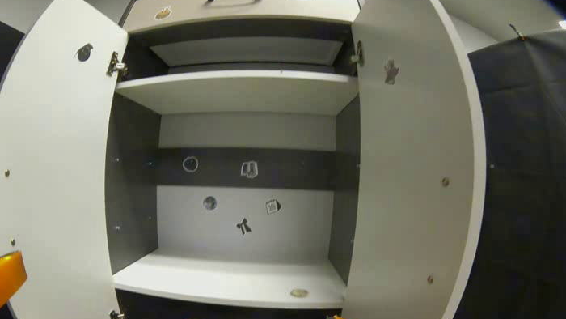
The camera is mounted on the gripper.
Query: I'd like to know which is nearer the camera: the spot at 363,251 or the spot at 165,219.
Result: Closer: the spot at 363,251
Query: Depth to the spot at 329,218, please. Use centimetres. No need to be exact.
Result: It's roughly 71 cm from the lens.
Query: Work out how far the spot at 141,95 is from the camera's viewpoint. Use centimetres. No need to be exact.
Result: I'd say 53 cm.
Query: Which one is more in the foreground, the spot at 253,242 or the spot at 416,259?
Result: The spot at 416,259 is nearer.
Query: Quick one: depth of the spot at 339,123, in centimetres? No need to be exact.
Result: The spot at 339,123 sits about 71 cm away.
